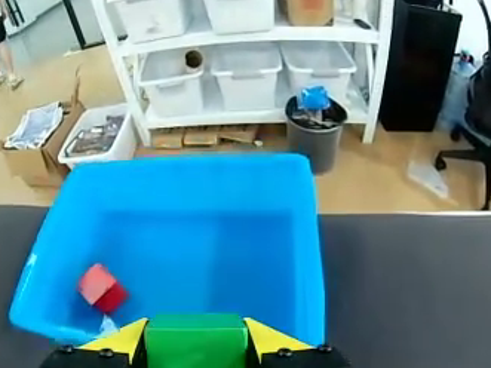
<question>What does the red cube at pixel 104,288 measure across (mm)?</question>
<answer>40 millimeters</answer>
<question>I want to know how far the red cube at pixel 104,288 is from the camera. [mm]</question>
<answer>245 millimeters</answer>
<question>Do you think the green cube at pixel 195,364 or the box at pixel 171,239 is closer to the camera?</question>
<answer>the green cube</answer>
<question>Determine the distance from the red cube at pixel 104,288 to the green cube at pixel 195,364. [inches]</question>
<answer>6.9 inches</answer>
